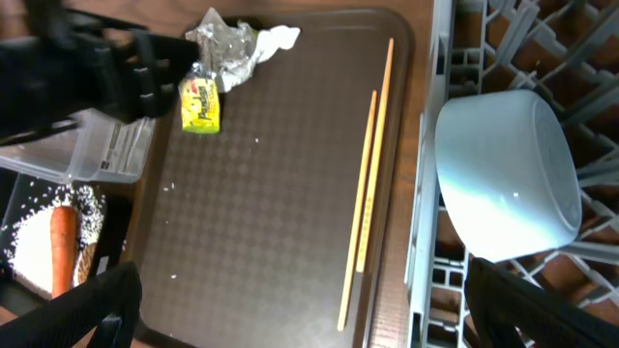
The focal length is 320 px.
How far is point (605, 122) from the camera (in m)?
0.254
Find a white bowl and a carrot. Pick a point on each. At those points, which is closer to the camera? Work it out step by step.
White bowl: pixel (508, 182), depth ≈ 17.0 cm
Carrot: pixel (63, 217), depth ≈ 42.0 cm
Depths: 17.0 < 42.0
Closer to the camera: white bowl
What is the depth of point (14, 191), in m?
0.497
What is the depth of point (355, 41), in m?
0.344
